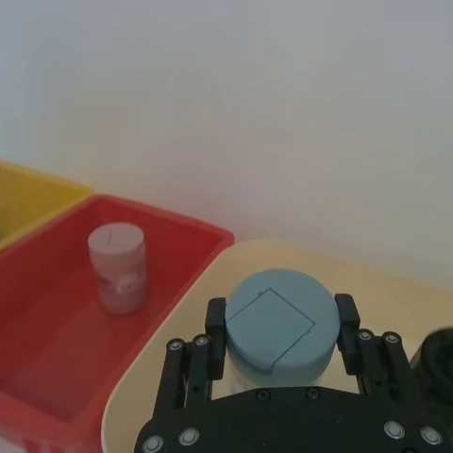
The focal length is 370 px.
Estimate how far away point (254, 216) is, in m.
0.458
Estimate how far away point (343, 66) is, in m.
0.338
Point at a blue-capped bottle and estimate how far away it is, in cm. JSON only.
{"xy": [276, 330], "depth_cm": 15.1}
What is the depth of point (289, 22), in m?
0.338
